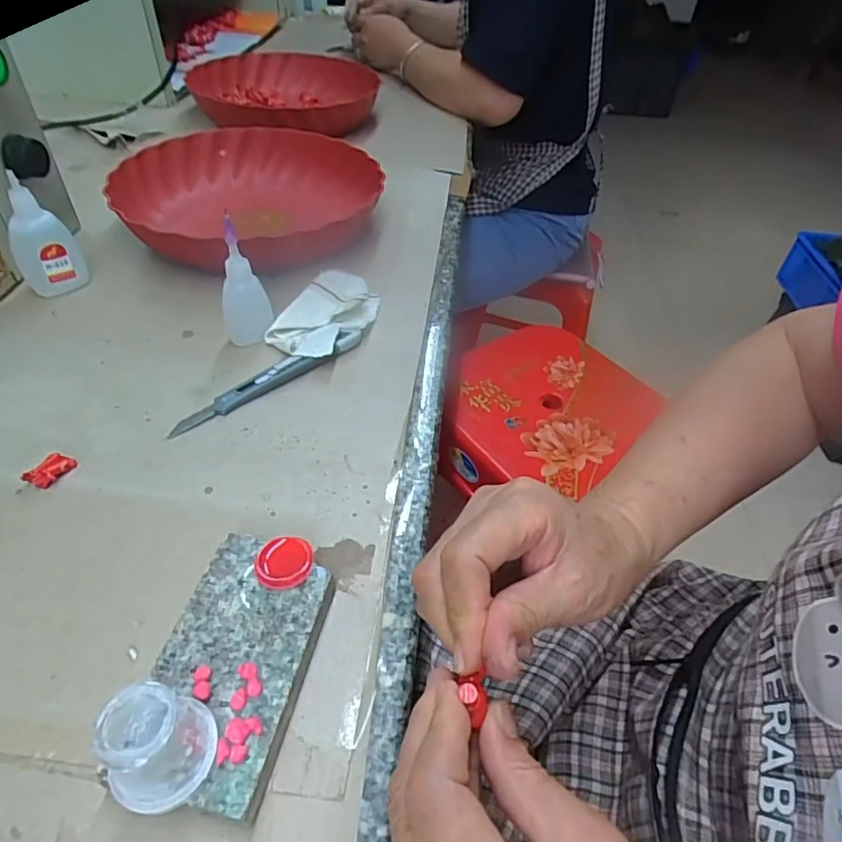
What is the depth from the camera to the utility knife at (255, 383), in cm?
38.1
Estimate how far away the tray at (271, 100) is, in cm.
72.2
